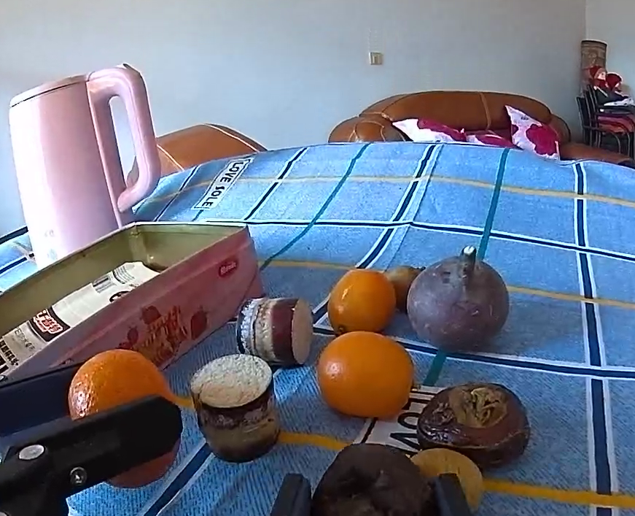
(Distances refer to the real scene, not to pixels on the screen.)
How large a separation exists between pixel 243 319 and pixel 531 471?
0.473ft

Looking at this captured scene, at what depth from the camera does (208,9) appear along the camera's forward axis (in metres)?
2.177

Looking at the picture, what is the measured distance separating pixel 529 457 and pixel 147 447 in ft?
0.434

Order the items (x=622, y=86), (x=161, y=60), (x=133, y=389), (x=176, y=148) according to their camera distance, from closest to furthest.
(x=133, y=389) < (x=176, y=148) < (x=161, y=60) < (x=622, y=86)

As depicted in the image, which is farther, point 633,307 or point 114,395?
point 633,307

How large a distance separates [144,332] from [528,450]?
0.631 ft

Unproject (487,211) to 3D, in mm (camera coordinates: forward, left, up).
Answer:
(364, -142, 45)

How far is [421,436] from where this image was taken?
145mm

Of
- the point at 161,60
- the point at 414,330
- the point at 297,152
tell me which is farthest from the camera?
the point at 161,60

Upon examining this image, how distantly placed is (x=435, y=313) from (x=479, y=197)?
0.725 feet

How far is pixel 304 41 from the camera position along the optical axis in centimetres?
248.3

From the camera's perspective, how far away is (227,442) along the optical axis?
156 millimetres

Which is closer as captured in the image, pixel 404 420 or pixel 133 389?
pixel 133 389

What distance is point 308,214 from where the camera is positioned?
0.427 meters

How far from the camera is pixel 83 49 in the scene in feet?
6.331

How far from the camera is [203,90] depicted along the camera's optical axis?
2310 mm

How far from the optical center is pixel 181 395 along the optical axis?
0.666 ft

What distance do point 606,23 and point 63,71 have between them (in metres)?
4.399

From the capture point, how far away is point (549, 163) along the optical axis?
1.304 feet

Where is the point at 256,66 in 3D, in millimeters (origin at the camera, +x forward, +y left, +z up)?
(2405, 361, 1114)

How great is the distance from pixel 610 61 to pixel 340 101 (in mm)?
2860

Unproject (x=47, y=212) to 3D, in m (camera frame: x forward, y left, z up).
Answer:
(0.446, 0.307, 0.071)

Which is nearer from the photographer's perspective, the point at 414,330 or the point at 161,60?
the point at 414,330
